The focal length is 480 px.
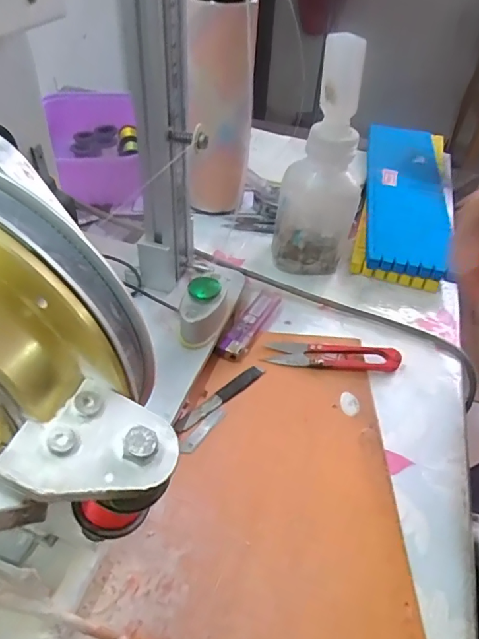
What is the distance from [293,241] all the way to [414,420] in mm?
181

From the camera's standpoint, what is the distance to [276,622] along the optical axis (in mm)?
236

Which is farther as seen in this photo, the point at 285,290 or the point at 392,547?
the point at 285,290

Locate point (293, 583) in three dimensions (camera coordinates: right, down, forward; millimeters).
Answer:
(28, 137, 248)

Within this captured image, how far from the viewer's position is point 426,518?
0.282 metres

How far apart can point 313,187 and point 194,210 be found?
159 millimetres

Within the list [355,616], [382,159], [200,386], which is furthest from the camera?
[382,159]

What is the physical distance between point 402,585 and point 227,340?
190 millimetres

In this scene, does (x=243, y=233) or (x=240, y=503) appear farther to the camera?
(x=243, y=233)

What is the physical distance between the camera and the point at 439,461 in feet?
1.014

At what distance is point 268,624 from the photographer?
23.5cm

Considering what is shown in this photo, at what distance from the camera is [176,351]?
33.5 cm

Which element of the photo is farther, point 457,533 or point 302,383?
point 302,383

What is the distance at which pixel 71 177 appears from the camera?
462mm

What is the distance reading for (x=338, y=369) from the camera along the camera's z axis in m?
0.355

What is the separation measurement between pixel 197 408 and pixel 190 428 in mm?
17

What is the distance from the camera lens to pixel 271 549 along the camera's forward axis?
0.853ft

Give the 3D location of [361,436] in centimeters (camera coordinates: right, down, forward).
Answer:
(8.1, 7.7, 31.7)

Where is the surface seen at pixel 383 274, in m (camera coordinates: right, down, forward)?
(0.132, -0.041, 0.438)

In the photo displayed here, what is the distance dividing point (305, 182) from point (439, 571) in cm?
28.4

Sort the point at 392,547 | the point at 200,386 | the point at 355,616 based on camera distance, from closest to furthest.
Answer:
the point at 355,616, the point at 392,547, the point at 200,386

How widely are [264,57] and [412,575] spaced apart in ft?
5.675

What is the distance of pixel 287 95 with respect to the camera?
5.782 ft
